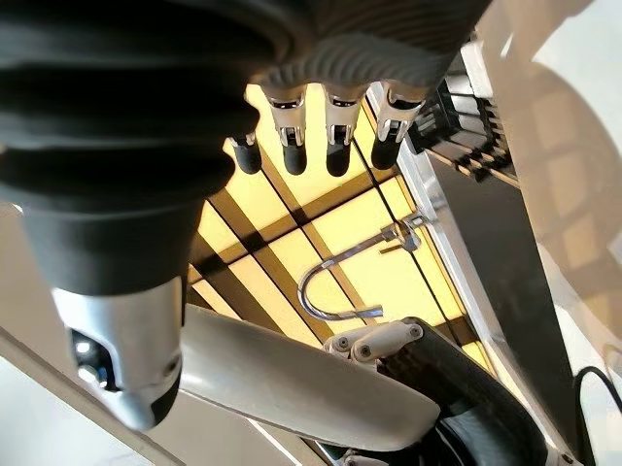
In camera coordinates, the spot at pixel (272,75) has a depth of 7.3 cm.
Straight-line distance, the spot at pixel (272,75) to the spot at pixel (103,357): 7.9 cm.
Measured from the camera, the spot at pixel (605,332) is 23.5 cm away.
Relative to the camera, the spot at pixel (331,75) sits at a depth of 7.6 cm.
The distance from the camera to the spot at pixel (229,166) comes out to 6.9 cm.
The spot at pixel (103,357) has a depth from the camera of 7.4 cm.
